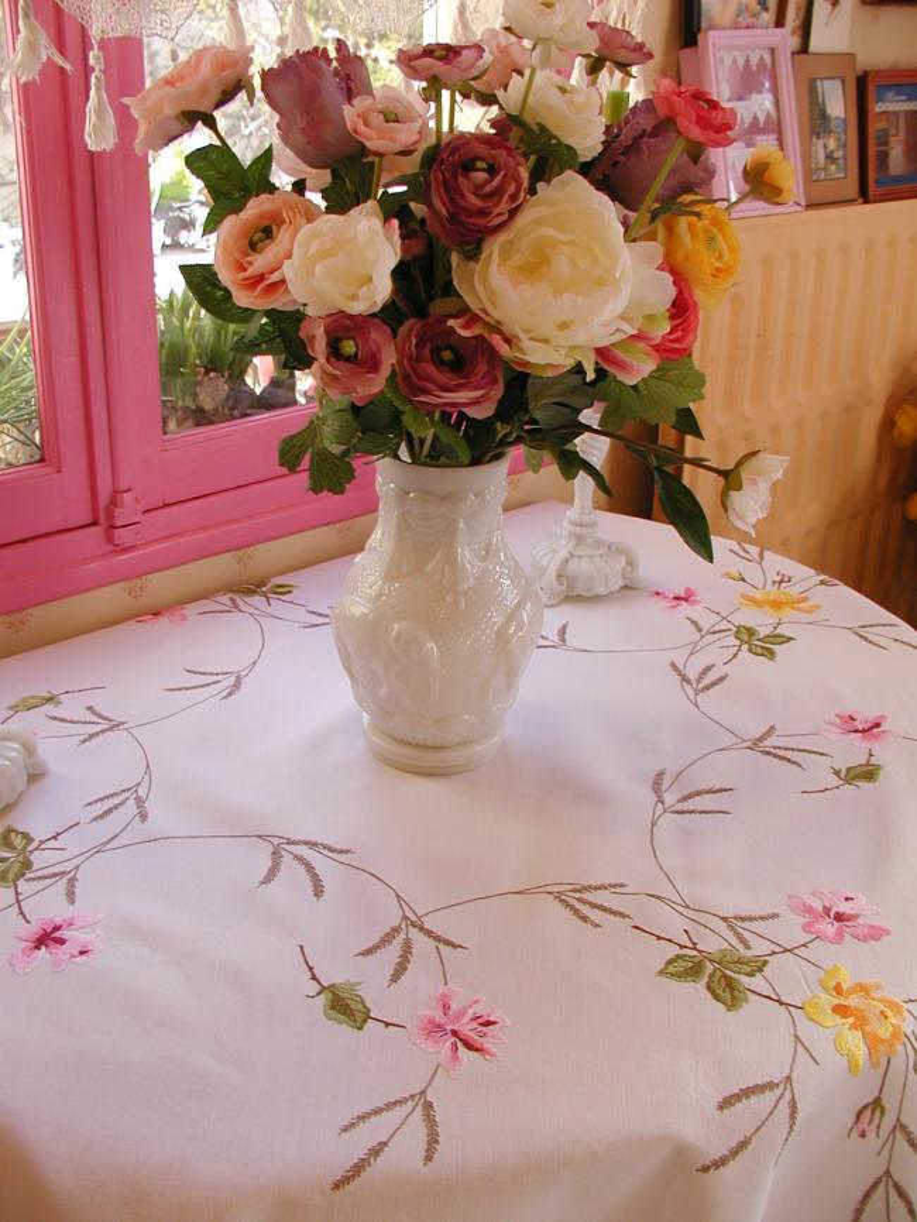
[INFO] the framed photo located at (x=754, y=102) len (m): 0.2
[INFO] nearest to cam (the white ceramic vase|the framed photo located at (x=754, y=102)): white ceramic vase
[INFO] range the purple tulip located at (x=316, y=102) to the white ceramic vase located at (x=436, y=618) (m): 0.4
[INFO] the dark wooden picture frame located at (x=827, y=126) longest dimension (m): 0.2
[INFO] proximity winner the dark wooden picture frame located at (x=827, y=126) vs the purple tulip located at (x=316, y=102): purple tulip
